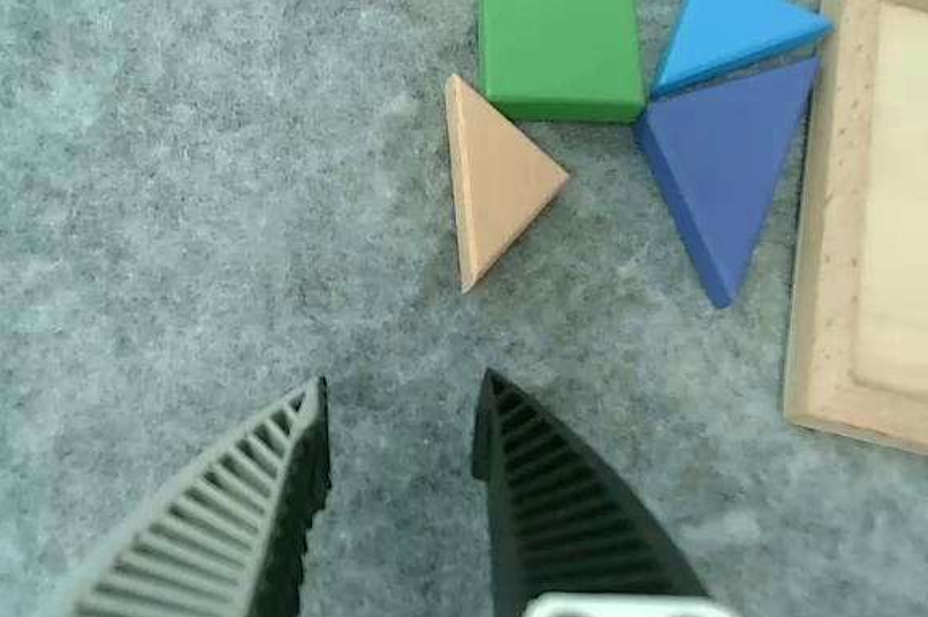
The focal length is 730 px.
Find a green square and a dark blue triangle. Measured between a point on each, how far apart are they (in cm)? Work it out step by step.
Green square: pixel (560, 50), depth ≈ 16.1 cm
Dark blue triangle: pixel (713, 142), depth ≈ 16.2 cm
Difference across the image ≈ 4.0 cm
Depth difference = 16.2 - 16.1 = 0.1 cm
Distance = √(difference across the image² + depth difference²) = √(4.0² + 0.1²) = 4.0 cm
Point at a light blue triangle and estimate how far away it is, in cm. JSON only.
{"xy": [731, 25], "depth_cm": 16.8}
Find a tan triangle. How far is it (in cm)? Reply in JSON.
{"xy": [505, 178], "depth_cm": 15.3}
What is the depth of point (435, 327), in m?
0.154
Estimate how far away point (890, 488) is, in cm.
15.7
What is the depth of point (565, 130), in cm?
16.8
